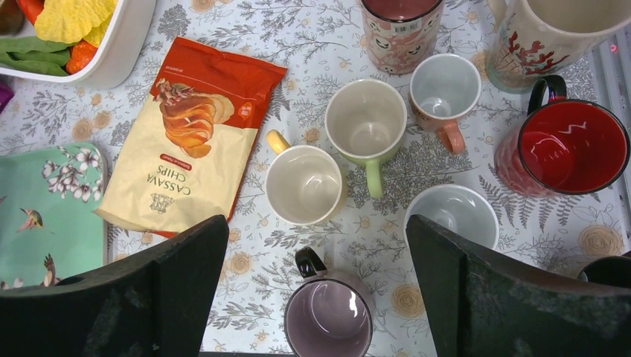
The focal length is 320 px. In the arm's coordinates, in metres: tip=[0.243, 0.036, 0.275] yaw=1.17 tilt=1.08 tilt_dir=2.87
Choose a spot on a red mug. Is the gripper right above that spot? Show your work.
Red mug: at (562, 156)
Going straight down, the gripper lands at: (368, 234)
Gap right in the picture ≈ 0.223 m
Gap up in the picture ≈ 0.085 m
Picture right, in the arm's axes = (cos(yaw), sin(yaw)) = (cos(1.17), sin(1.17)) = (0.390, 0.921)
Picture up, in the arm's axes = (-sin(yaw), cos(yaw)) = (-0.921, 0.390)
Move = gap right × picture right + gap up × picture up = 0.223 × (0.390, 0.921) + 0.085 × (-0.921, 0.390) = (0.009, 0.239) m
Goal = tip + move = (0.243, 0.036) + (0.009, 0.239) = (0.252, 0.275) m
Distance to move = √(0.009² + 0.239²) = 0.239 m
Lined up (within 0.02 m)? 0.239 ≥ 0.02, so no
